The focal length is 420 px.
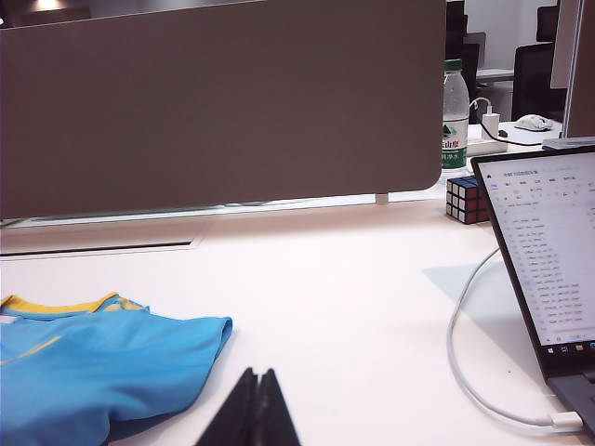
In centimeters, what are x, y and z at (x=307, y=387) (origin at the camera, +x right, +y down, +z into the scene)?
(0.4, 14.2, 36.2)

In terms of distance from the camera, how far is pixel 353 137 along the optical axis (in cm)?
70.6

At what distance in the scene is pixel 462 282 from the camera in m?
0.51

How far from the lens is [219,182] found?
2.440 feet

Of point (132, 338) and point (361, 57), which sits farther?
point (361, 57)

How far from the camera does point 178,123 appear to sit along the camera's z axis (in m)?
0.70

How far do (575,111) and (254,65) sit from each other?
495 mm

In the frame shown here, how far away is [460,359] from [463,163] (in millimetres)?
564

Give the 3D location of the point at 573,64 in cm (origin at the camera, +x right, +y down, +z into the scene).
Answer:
(39.8, -23.1, 62.3)

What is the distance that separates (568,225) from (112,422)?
42.7 cm

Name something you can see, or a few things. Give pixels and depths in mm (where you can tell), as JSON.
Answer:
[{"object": "clear plastic bottle", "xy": [453, 117]}, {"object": "open laptop", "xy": [548, 256], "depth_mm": 377}, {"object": "white cable", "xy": [451, 340]}]

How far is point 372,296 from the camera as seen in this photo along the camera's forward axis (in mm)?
493

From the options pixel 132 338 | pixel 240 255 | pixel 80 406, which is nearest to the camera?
pixel 80 406

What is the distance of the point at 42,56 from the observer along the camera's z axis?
0.66 metres

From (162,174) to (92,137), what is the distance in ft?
0.41

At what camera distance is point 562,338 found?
1.139 ft

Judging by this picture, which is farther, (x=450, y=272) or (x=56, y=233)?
(x=56, y=233)

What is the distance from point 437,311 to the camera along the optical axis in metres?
0.46
